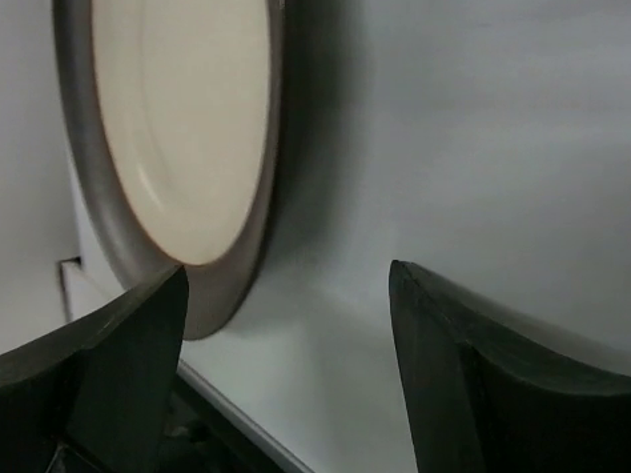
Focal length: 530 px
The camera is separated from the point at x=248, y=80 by 7 in.
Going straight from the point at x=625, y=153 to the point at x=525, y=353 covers 2 in.
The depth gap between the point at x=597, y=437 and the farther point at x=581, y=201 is 2 in.
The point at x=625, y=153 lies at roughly 4 in from the camera.
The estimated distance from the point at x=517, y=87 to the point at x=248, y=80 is 4 in.
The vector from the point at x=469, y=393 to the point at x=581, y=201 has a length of 2 in.
